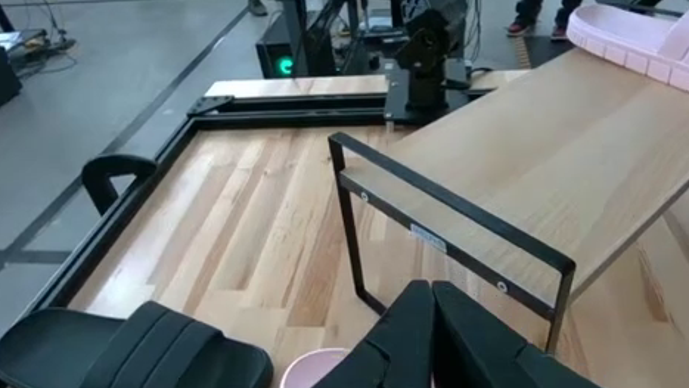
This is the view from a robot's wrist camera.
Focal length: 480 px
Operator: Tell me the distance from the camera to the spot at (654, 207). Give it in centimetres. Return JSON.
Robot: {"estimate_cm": 30.2}
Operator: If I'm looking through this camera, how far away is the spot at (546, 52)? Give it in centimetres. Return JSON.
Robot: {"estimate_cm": 281.1}
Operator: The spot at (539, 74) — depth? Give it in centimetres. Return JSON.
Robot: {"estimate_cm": 48.0}
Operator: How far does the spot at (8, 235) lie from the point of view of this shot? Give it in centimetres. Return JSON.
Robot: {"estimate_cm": 218.8}
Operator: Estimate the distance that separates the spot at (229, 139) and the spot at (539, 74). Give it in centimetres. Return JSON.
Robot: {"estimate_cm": 47.4}
